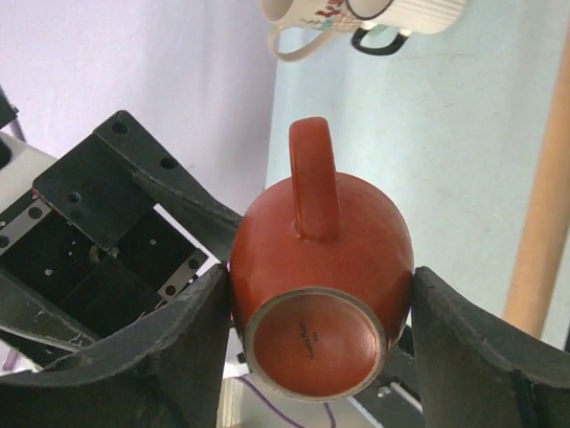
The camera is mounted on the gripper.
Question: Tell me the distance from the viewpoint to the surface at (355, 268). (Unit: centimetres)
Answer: 11.8 centimeters

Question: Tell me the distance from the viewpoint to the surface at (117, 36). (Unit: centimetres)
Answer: 70.3 centimeters

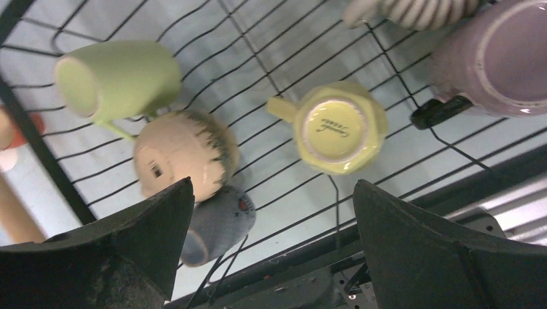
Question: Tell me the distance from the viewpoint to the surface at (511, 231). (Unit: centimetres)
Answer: 30.4 centimeters

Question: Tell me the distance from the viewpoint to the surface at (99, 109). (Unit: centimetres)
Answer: 25.4 centimeters

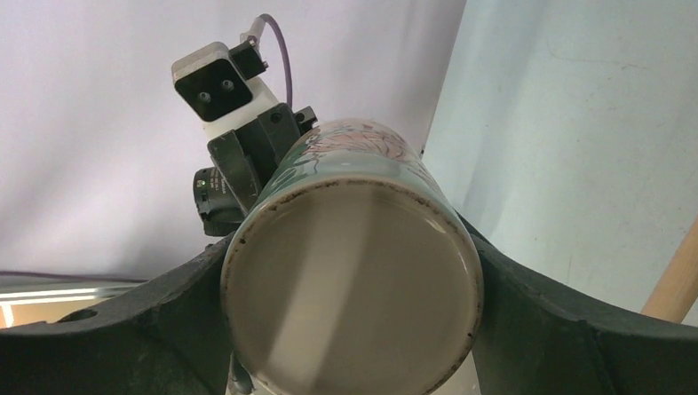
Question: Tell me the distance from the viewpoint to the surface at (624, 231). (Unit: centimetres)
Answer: 43.0 centimeters

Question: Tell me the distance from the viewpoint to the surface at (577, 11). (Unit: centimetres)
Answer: 49.0 centimeters

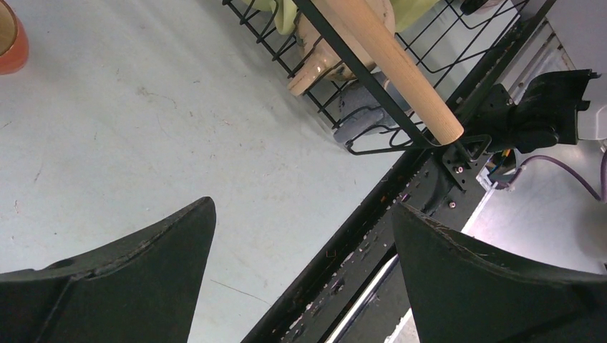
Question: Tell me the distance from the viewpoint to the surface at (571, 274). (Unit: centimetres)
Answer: 6.2 centimeters

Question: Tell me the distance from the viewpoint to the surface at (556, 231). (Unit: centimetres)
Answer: 54.8 centimeters

